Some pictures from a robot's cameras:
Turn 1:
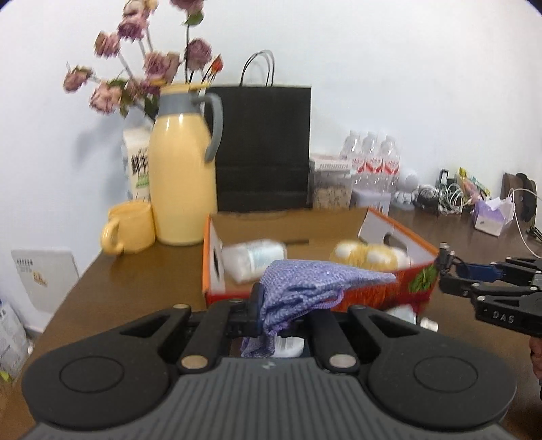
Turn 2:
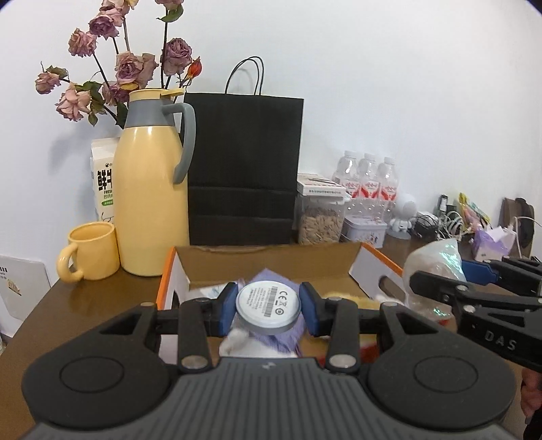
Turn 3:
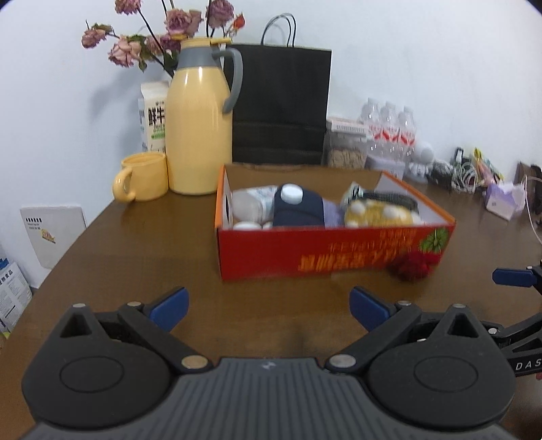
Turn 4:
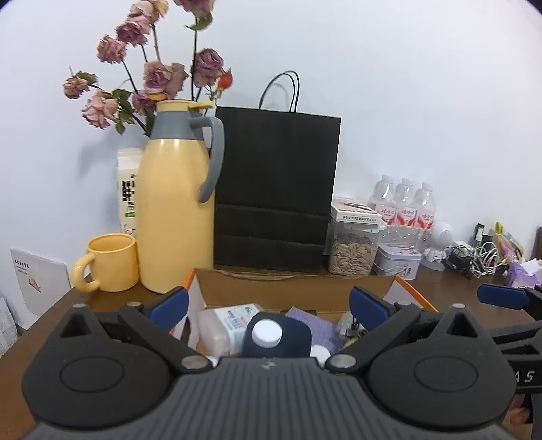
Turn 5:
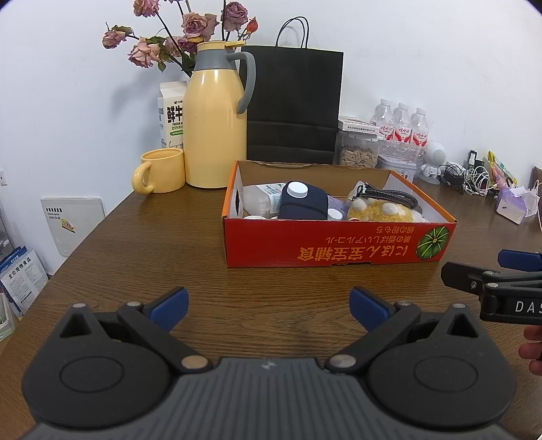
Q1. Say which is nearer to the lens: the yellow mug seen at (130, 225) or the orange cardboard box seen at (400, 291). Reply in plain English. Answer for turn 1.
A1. The closer one is the orange cardboard box.

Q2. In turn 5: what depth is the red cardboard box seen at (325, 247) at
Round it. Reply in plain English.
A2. The camera is 30 cm from the red cardboard box seen at (325, 247).

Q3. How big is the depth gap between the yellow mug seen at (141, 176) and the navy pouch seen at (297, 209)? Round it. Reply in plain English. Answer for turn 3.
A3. That's about 10 cm.

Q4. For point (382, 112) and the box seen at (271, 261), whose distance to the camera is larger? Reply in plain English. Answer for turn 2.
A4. It's point (382, 112).

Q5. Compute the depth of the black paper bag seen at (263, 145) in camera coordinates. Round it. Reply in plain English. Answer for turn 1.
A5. I'd estimate 58 cm.

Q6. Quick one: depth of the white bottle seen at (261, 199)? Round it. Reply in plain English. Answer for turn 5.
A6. Its depth is about 39 cm.

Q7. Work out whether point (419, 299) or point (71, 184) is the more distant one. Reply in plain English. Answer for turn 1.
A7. point (71, 184)

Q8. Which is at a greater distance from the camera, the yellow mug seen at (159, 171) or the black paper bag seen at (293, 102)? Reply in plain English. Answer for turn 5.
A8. The black paper bag is more distant.

